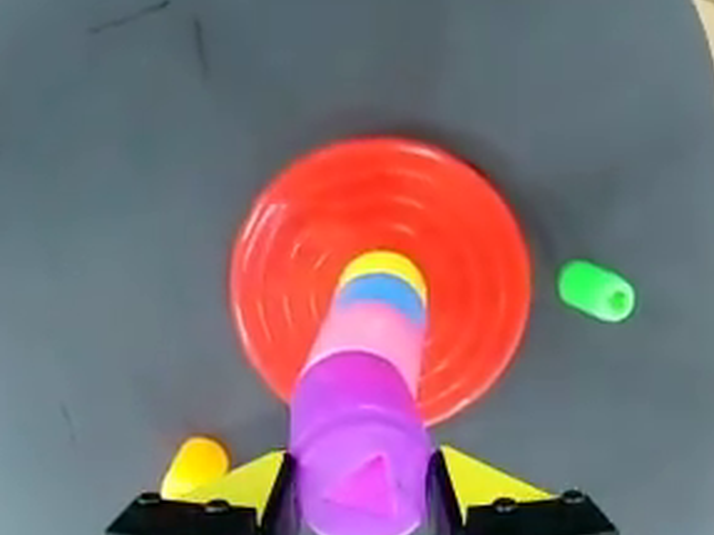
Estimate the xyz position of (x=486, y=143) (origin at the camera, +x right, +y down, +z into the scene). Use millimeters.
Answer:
(75, -72, 294)

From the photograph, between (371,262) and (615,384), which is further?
(615,384)

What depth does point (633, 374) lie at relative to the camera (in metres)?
0.311

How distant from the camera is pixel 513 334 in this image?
11.26 inches

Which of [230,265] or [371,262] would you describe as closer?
[371,262]

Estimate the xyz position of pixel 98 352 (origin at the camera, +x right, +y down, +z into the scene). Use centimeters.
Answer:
(-17.3, 5.6, 32.0)

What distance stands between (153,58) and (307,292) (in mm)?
174

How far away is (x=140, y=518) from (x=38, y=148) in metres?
0.303

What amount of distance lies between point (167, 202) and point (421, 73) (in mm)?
169

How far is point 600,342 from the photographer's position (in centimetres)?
30.9

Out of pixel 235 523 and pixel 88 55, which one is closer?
pixel 235 523

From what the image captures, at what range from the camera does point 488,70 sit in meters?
0.287

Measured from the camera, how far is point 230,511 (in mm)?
88

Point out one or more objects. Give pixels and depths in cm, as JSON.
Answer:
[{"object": "purple cylinder", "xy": [357, 451], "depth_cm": 11.1}, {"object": "table", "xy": [113, 63], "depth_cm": 29.1}, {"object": "orange cylinder", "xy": [197, 466], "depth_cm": 29.7}, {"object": "green cylinder", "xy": [595, 292], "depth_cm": 26.7}]

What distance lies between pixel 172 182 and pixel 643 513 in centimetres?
40.7

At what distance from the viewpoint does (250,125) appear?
0.296 meters

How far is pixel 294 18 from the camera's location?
0.285 m

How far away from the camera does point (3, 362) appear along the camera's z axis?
32.4cm
